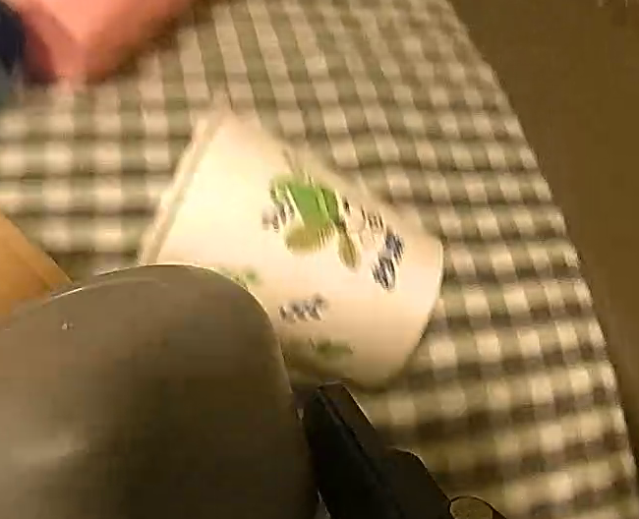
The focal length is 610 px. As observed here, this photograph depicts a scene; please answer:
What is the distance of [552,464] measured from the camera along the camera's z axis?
208mm

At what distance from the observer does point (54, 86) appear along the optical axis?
24.3 centimetres

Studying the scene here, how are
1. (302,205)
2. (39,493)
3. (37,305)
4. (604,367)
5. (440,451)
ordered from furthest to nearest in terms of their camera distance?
(604,367), (440,451), (302,205), (37,305), (39,493)

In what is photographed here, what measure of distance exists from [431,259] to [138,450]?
0.123m

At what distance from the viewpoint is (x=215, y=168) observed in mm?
157

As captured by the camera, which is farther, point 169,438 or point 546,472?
point 546,472

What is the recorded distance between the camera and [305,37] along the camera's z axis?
298 mm

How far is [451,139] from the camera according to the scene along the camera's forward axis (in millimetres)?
281

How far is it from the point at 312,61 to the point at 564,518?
231 mm

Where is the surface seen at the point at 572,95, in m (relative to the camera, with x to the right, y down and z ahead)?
(0.329, -0.189, 0.691)

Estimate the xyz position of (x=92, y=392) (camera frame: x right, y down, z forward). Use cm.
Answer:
(-2.9, 1.8, 7.4)

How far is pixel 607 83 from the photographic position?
0.732 m

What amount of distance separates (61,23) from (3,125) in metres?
0.053

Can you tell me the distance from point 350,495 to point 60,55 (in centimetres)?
21.3

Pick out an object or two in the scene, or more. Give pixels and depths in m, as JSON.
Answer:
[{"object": "dark grey matte cup", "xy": [138, 504], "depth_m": 0.068}]

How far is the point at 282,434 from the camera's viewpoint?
0.090 m

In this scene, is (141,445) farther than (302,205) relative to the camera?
No

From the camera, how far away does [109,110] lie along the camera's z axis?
0.243 meters
